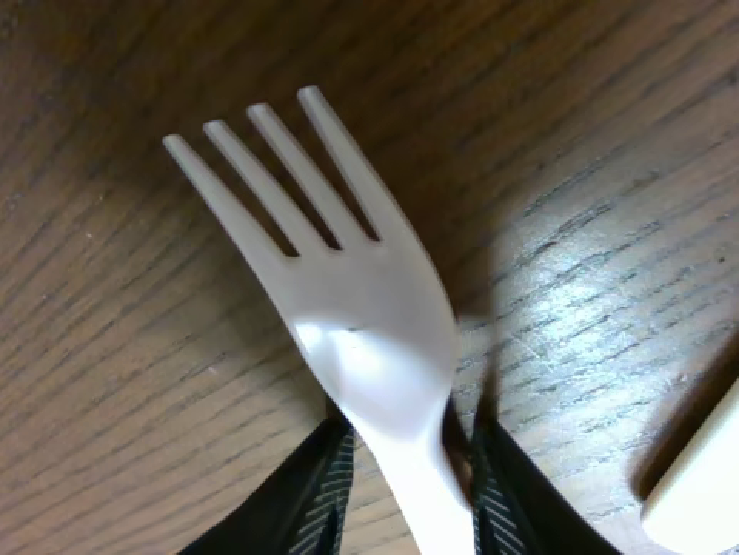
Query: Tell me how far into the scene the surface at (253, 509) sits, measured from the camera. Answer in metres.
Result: It's roughly 0.066 metres from the lens.
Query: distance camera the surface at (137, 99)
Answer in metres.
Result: Its depth is about 0.065 metres.
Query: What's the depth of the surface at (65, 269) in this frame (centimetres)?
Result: Around 8.2 centimetres.
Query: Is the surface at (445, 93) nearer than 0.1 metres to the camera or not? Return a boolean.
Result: True
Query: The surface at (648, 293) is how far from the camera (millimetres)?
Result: The depth is 72 millimetres.
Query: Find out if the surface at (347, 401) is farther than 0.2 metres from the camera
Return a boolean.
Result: False
